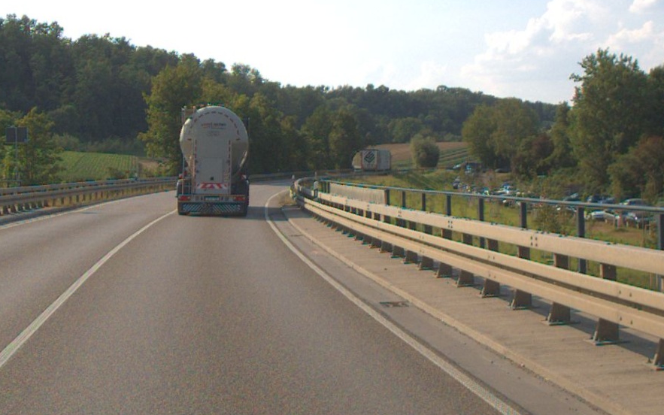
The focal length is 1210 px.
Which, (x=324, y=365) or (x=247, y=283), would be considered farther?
(x=247, y=283)

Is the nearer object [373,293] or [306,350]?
[306,350]

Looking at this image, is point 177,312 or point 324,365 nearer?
point 324,365

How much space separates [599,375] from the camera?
926 cm

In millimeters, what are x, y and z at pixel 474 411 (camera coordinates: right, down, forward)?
(928, 1289, 8257)

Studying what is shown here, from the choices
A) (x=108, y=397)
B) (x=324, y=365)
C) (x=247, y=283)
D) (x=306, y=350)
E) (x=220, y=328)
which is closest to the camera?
(x=108, y=397)

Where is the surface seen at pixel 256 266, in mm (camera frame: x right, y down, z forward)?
(-1287, 958, 20629)

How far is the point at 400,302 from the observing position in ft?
50.1

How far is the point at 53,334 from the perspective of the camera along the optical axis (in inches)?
452

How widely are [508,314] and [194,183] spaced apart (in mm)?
30425

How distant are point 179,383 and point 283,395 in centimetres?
93

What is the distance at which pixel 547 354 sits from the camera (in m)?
10.4

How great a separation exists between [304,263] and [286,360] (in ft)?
37.4

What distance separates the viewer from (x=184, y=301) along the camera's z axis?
48.4 ft

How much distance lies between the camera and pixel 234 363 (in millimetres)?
9957

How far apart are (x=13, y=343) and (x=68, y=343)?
49 centimetres

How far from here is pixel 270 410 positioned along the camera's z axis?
8063mm

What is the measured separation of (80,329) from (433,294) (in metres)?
5.07

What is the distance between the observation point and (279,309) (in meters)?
14.2

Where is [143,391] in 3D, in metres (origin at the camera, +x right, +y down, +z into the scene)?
(-1.34, 1.25, 8.58)

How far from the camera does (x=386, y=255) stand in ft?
70.7

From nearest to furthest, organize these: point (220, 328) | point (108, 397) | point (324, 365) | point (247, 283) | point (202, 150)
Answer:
point (108, 397), point (324, 365), point (220, 328), point (247, 283), point (202, 150)

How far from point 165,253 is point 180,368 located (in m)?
13.7
